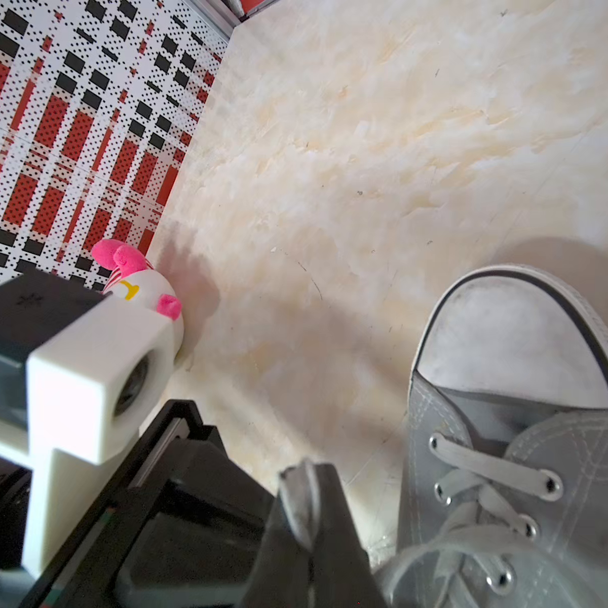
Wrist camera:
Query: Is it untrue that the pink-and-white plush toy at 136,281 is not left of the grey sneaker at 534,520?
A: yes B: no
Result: A
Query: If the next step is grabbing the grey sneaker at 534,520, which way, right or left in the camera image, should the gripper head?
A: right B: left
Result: A
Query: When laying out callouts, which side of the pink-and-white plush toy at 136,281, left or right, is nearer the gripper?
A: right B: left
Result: A
